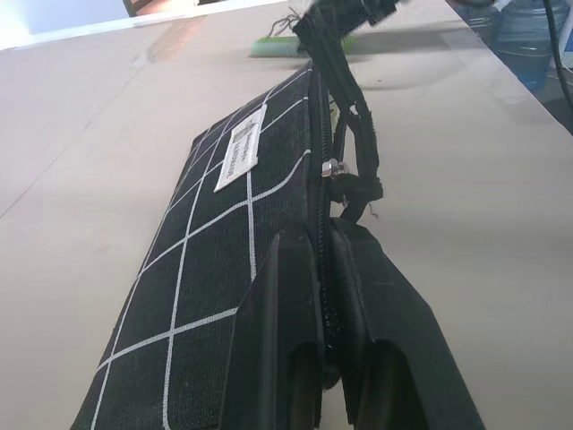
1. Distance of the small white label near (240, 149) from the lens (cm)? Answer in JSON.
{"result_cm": 18.2}
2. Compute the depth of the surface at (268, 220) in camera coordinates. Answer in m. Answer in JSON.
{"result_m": 0.125}
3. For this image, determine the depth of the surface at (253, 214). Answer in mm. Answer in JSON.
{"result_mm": 135}
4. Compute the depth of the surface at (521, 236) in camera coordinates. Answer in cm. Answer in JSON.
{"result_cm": 17.9}
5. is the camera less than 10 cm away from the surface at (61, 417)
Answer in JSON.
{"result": false}
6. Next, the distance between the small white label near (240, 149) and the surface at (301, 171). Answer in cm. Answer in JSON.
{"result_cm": 6.8}
